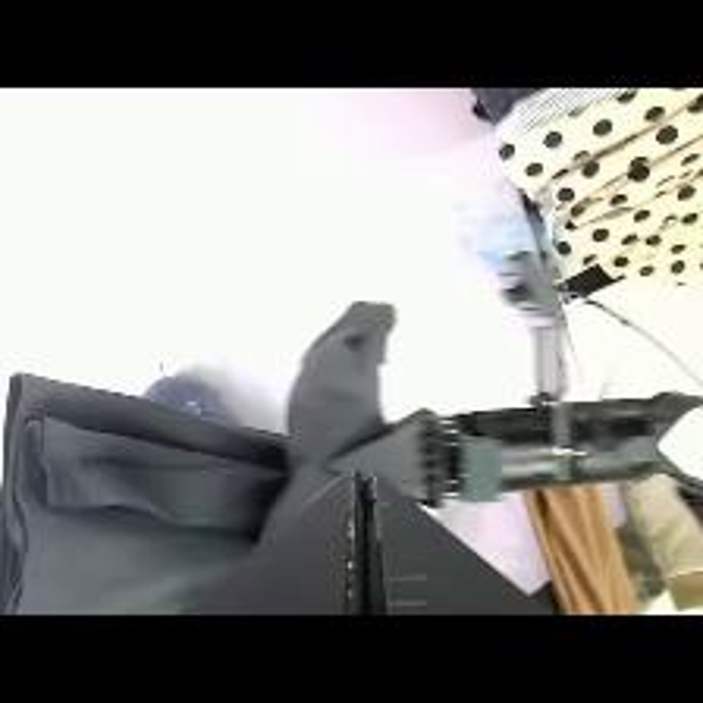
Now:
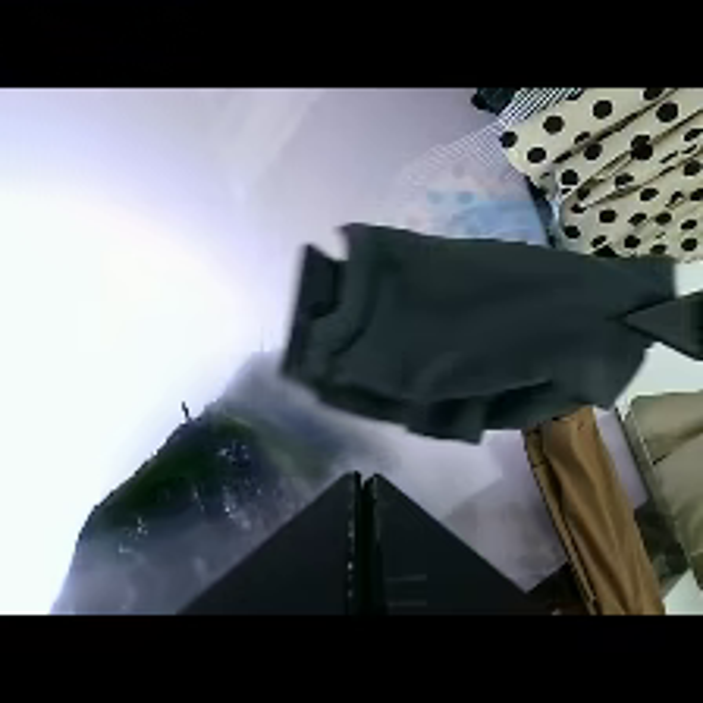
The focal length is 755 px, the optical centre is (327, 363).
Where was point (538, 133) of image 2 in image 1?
[537, 148]
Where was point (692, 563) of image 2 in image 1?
[669, 584]
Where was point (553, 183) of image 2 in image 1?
[549, 199]
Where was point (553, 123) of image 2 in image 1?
[553, 140]
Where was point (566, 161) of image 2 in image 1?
[563, 178]
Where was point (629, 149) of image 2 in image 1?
[626, 170]
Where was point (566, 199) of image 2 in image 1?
[560, 216]
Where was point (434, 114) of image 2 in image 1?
[435, 124]
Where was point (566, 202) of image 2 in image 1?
[560, 219]
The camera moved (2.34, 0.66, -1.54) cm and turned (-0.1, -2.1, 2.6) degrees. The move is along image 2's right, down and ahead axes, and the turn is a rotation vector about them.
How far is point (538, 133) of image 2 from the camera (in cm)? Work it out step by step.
Same point in image 1: (537, 148)
Lens distortion: small
Corrected for the turn = (537, 148) rotated by (0.1, 2.1, -2.6) degrees = (557, 134)
Shift in x = 557 - 538 = 19 px
Pixels from centre = 557 - 327 = 230 px
Depth = (focal length * move right - pixels from centre * move ahead) / shift = (755 * 2.34 - 230 * (-1.54)) / 19 = (1766.7 - (-354.2)) / 19 = 2120.9 / 19 = 111.6 cm
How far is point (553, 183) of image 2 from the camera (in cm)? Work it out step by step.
Same point in image 1: (549, 199)
Lens distortion: small
Corrected for the turn = (549, 199) rotated by (0.1, 2.1, -2.6) degrees = (572, 185)
Shift in x = 572 - 553 = 19 px
Pixels from centre = 572 - 327 = 245 px
Depth = (focal length * move right - pixels from centre * move ahead) / shift = (755 * 2.34 - 245 * (-1.54)) / 19 = (1766.7 - (-377.3)) / 19 = 2144 / 19 = 112.8 cm
